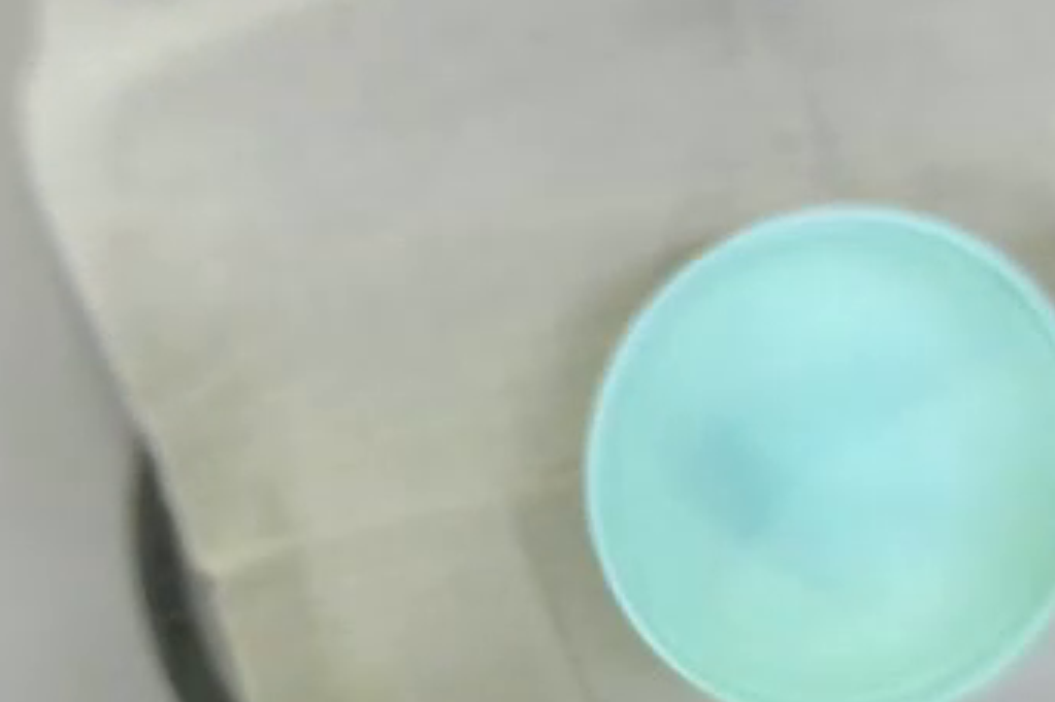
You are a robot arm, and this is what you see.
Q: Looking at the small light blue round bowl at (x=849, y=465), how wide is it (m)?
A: 0.139
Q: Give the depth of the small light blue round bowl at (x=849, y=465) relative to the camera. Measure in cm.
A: 29.3
